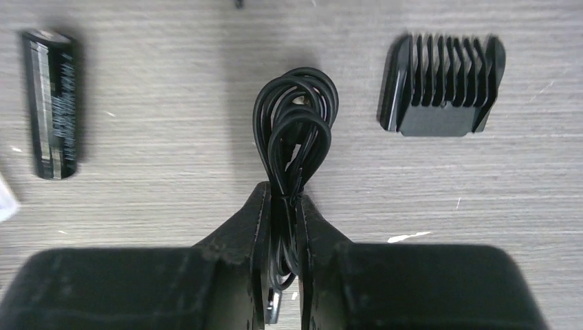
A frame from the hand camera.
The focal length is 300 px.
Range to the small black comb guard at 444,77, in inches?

5.1 inches or so.

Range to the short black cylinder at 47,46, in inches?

4.5 inches or so.

